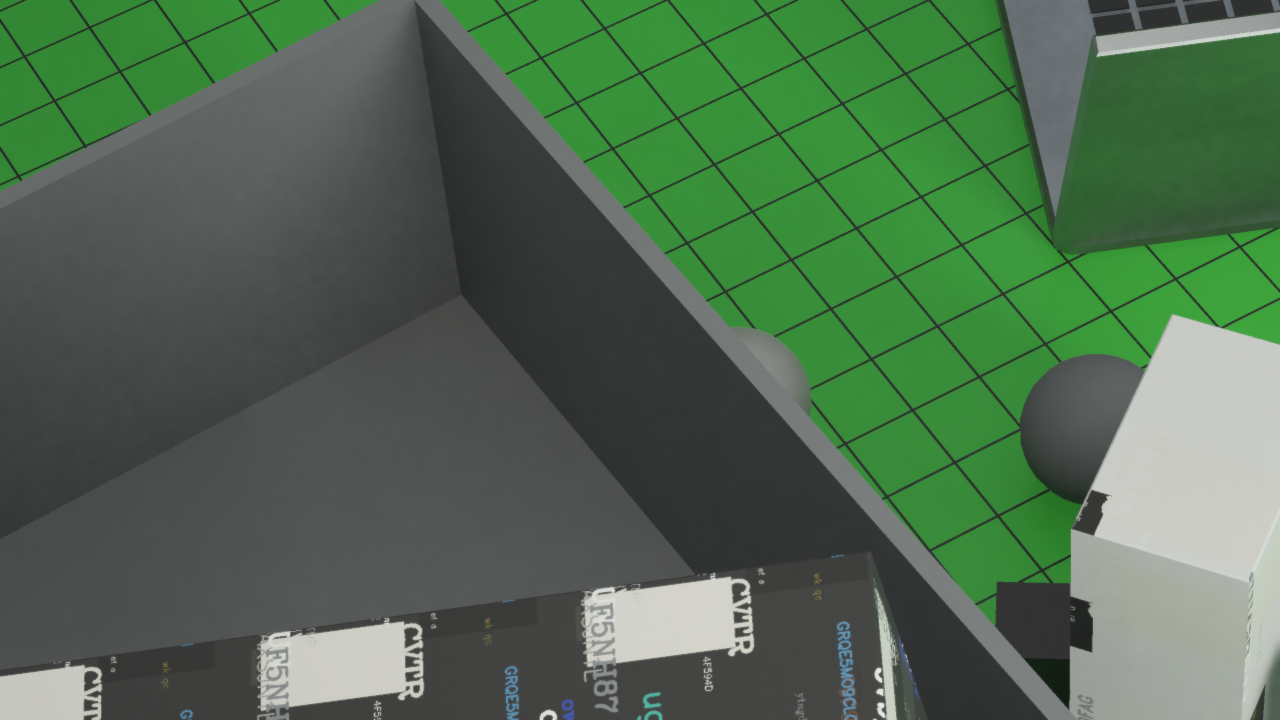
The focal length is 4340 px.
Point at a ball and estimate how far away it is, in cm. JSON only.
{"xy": [1076, 420], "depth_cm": 159.1}
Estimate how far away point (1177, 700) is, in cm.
146.0
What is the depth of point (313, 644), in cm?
125.6
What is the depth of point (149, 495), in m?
1.662
